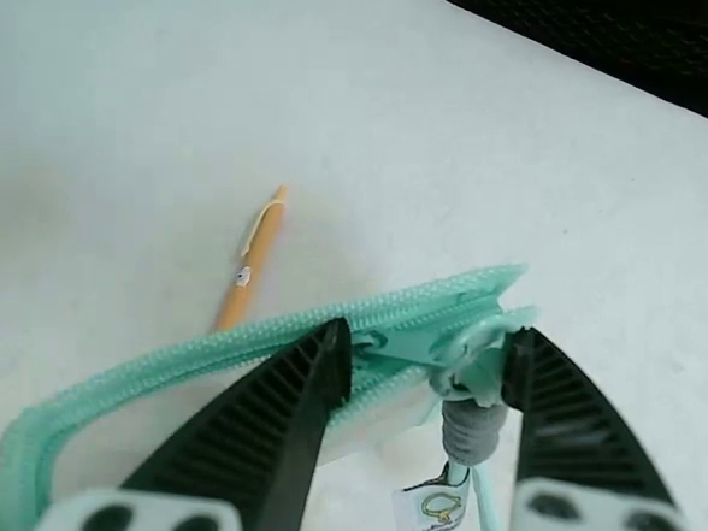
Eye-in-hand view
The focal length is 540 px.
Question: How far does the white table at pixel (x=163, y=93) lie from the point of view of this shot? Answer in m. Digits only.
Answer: 0.349

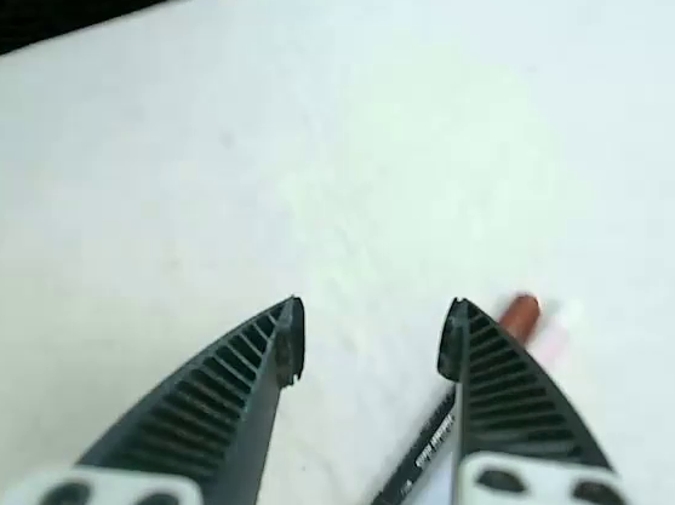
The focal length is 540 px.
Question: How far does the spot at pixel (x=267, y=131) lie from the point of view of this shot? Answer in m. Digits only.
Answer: 0.338

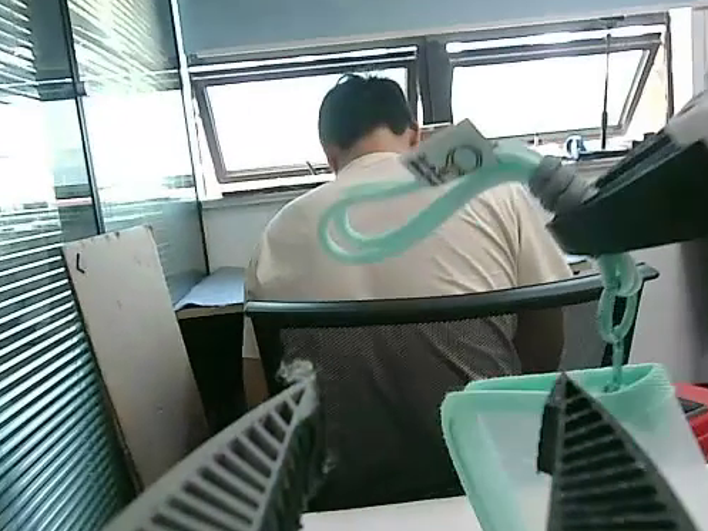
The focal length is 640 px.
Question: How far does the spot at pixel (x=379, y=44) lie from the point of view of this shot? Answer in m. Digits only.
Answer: 2.427

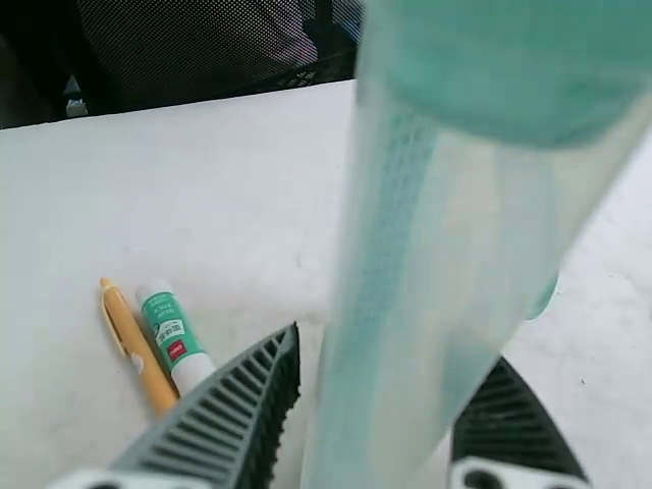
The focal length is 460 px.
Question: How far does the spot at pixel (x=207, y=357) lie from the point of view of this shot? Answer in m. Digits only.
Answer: 0.245

